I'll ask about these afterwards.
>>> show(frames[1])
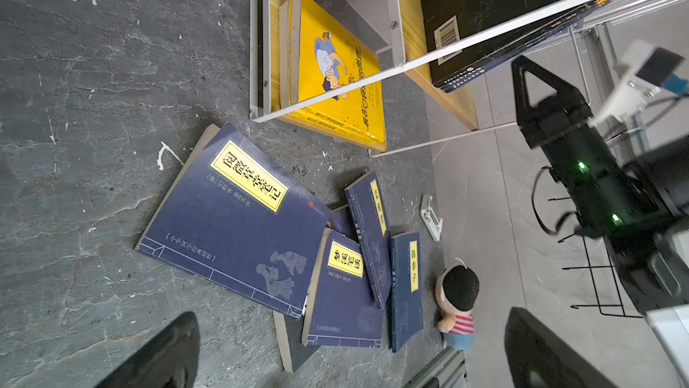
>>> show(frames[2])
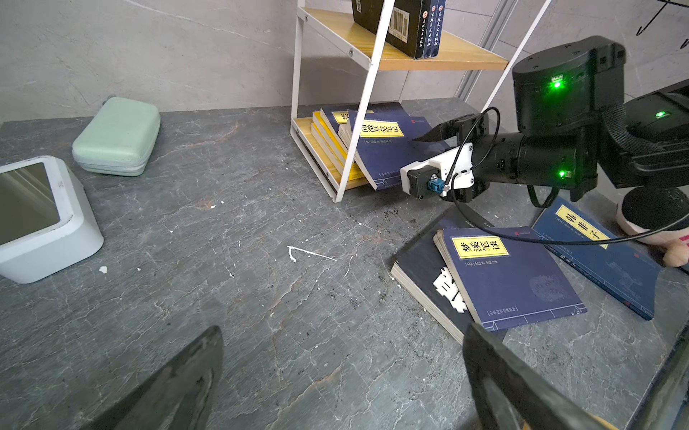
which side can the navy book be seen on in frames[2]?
Right.
